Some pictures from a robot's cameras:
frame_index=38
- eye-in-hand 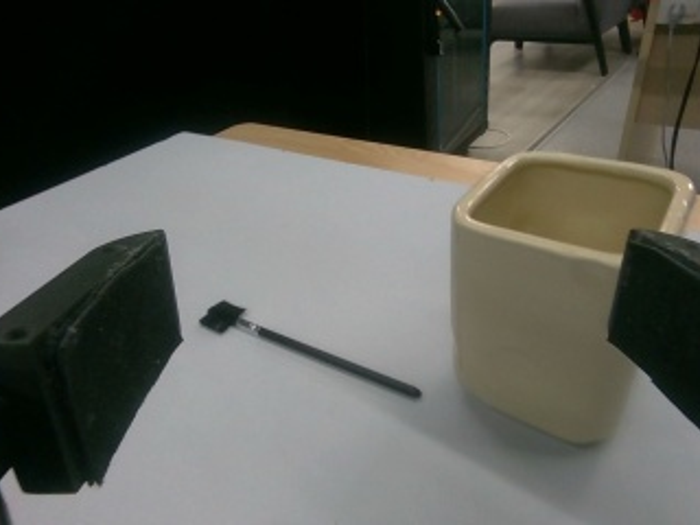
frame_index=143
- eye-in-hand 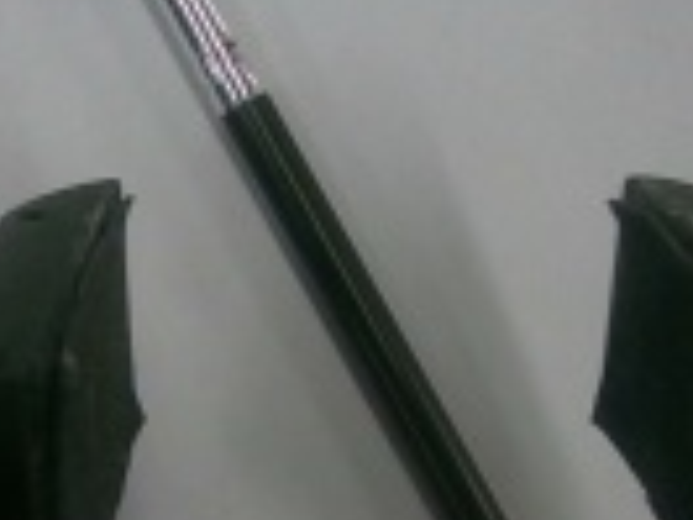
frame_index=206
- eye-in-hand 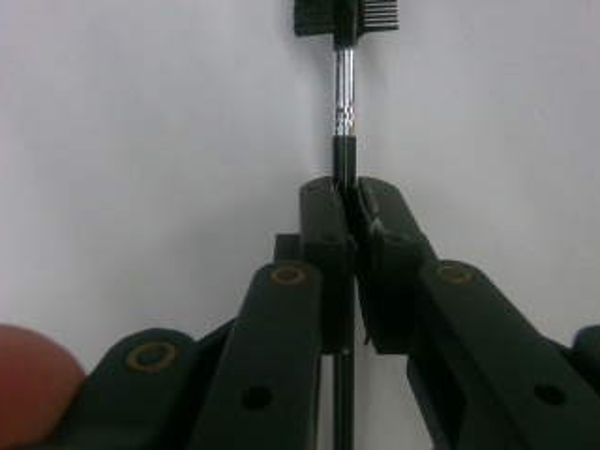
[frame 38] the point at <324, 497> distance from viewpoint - 0.21 metres.
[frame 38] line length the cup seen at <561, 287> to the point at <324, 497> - 0.14 metres.
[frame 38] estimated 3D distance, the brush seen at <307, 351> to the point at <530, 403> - 0.13 metres.
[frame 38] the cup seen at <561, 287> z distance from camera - 0.17 metres.
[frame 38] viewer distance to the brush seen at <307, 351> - 0.29 metres.
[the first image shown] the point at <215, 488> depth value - 0.22 metres.
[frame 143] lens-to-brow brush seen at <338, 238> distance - 0.13 metres.
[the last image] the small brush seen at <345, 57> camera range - 0.10 metres.
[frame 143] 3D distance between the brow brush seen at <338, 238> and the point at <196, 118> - 0.02 metres.
